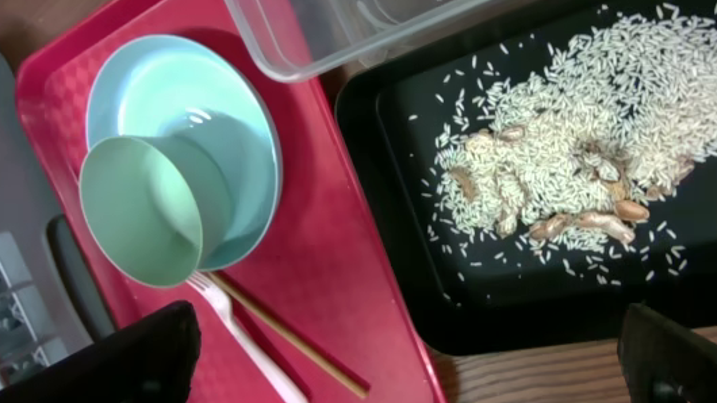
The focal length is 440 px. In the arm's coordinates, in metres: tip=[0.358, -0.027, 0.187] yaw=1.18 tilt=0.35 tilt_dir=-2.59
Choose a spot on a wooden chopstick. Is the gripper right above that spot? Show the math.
Wooden chopstick: pixel (275, 325)
Where the gripper would land: (498, 153)
Gap right in the image ≈ -0.175 m
Gap up in the image ≈ -0.158 m
Image right, in the arm's axes = (cos(yaw), sin(yaw)) = (cos(1.18), sin(1.18)) = (0.381, 0.925)
Image up, in the arm's axes = (-sin(yaw), cos(yaw)) = (-0.925, 0.381)
Move = gap right · image right + gap up · image up = -0.175 · (0.381, 0.925) + (-0.158) · (-0.925, 0.381) = (0.079, -0.222) m
Target = tip + move = (0.358, -0.027) + (0.079, -0.222) = (0.437, -0.249) m
Length of the move = √(0.079² + (-0.222)²) = 0.236 m
Lined up (within 0.02 m)? 0.236 ≥ 0.02, so no
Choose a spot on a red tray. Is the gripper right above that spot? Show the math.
Red tray: pixel (314, 272)
Where the gripper would land: (498, 153)
Gap right in the image ≈ -0.136 m
Gap up in the image ≈ -0.105 m
Image right, in the arm's axes = (cos(yaw), sin(yaw)) = (cos(1.18), sin(1.18)) = (0.381, 0.925)
Image up, in the arm's axes = (-sin(yaw), cos(yaw)) = (-0.925, 0.381)
Move = gap right · image right + gap up · image up = -0.136 · (0.381, 0.925) + (-0.105) · (-0.925, 0.381) = (0.045, -0.166) m
Target = tip + move = (0.358, -0.027) + (0.045, -0.166) = (0.403, -0.193) m
Length of the move = √(0.045² + (-0.166)²) = 0.172 m
Lined up (within 0.02 m)? 0.172 ≥ 0.02, so no
